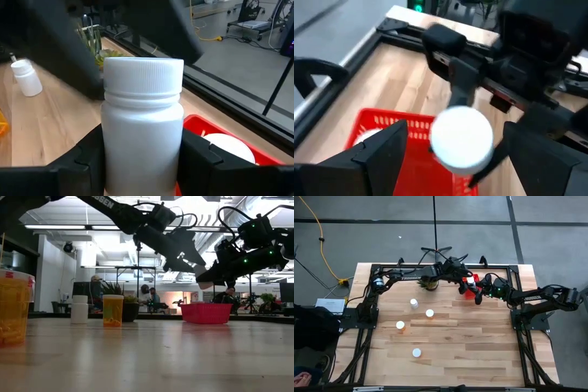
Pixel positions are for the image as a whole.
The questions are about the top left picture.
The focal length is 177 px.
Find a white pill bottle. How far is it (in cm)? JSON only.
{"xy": [143, 125], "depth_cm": 6.8}
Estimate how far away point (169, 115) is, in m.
0.071
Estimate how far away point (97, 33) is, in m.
0.342
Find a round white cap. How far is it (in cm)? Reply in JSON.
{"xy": [227, 143], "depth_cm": 15.9}
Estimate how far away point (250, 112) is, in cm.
26.1
